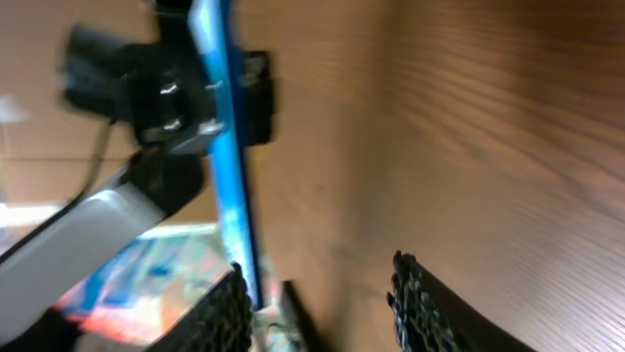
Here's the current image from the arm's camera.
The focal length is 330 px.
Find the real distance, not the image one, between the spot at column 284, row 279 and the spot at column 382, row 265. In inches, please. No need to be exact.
roughly 16 in

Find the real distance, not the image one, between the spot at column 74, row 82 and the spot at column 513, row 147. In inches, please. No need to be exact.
roughly 13 in

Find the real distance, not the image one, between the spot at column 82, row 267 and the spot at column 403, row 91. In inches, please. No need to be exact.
roughly 14 in

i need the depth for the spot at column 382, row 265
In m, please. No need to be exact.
roughly 0.39 m

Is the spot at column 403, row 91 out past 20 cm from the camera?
yes

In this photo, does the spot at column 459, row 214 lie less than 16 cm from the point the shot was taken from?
no

